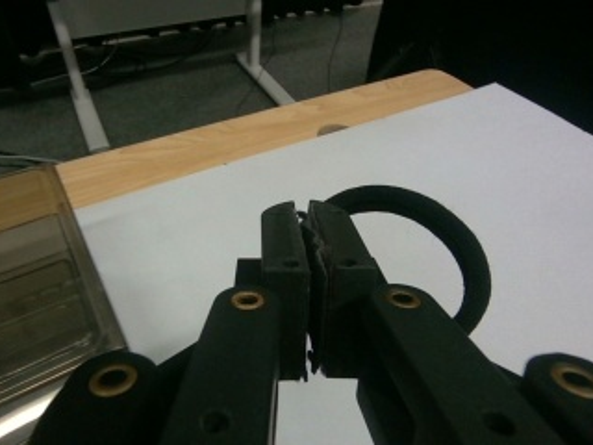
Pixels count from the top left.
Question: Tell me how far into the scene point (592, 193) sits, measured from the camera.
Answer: Roughly 41.7 cm

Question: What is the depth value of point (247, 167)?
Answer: Roughly 39.1 cm

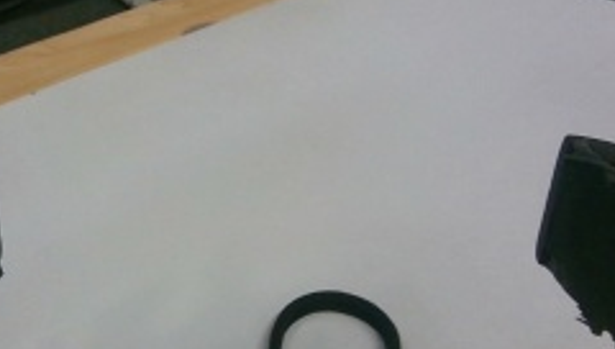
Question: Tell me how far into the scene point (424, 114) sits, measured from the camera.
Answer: Roughly 34.0 cm

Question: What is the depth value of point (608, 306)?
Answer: Roughly 8.5 cm

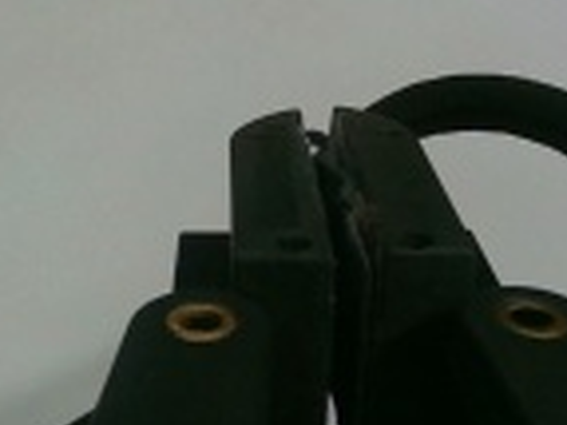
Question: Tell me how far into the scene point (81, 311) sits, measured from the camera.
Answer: Roughly 24.5 cm

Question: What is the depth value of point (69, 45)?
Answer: Roughly 31.2 cm

